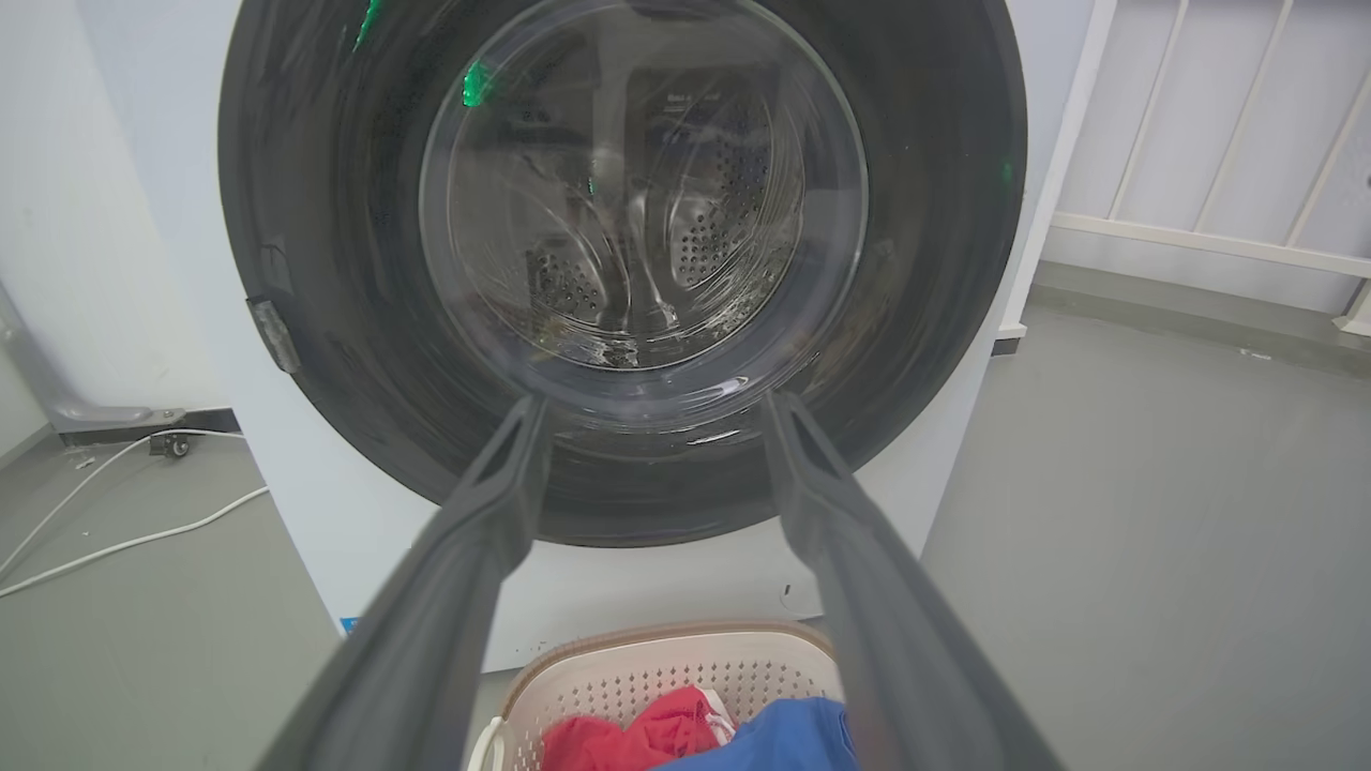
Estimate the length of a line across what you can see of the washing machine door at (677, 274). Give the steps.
Actual size ≈ 48.8 cm
Endpoints: (240, 274), (1002, 274)
Apparent size = 1002 - 240 = 762 px
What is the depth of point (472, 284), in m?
0.372
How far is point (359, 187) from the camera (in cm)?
30.4
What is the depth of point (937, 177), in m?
0.341
